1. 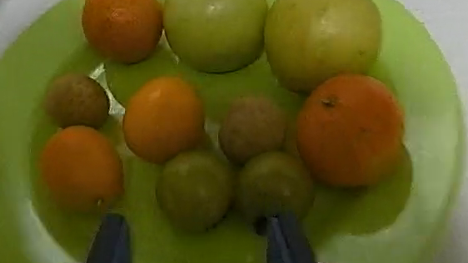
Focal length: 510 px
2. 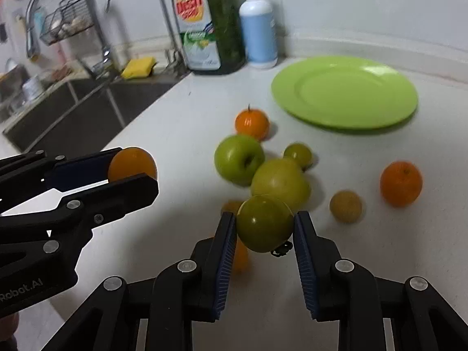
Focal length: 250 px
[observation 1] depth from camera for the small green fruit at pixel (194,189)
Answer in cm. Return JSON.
{"estimate_cm": 17.8}

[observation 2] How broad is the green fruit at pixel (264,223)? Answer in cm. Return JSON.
{"estimate_cm": 2.7}

